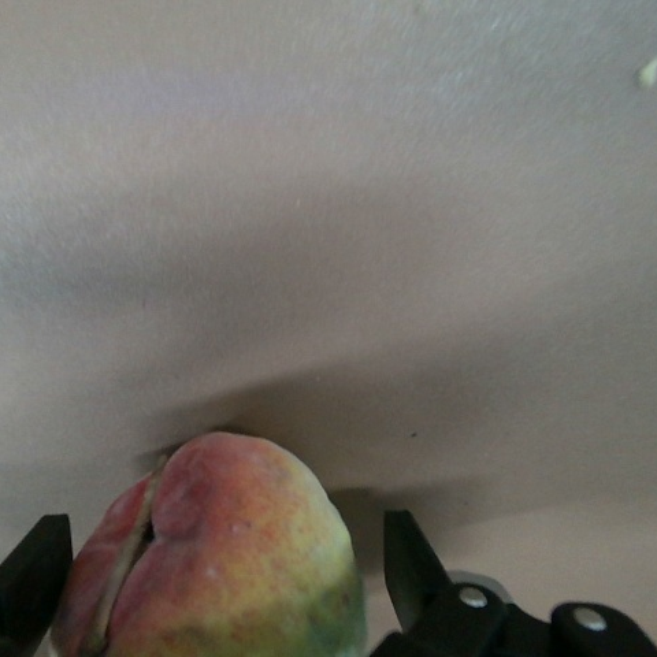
Query: In a straight line, how far is the peach from the fingertips? No need to be exact.
Result: 2 inches.
